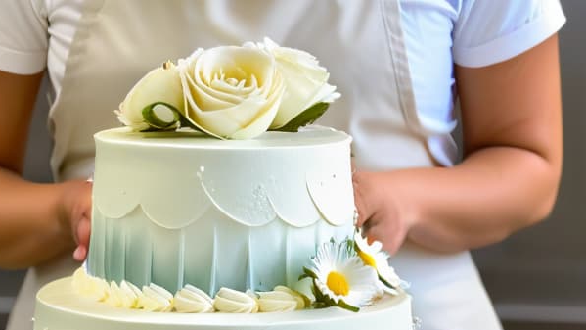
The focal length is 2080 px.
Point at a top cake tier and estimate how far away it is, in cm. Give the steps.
Position in the image: (217, 207)
Edge pixels: (93, 218), (352, 195)
Span in the image = √((352 − 93)² + (218 − 195)²) = 260 px
Actual span ≈ 16.6 cm
Depth = focal length × actual span ÷ span in the image = 2080 × 16.6 ÷ 260 = 132.8 cm
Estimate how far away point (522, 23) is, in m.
1.682
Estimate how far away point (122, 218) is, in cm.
135.5
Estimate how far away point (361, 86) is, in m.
1.723
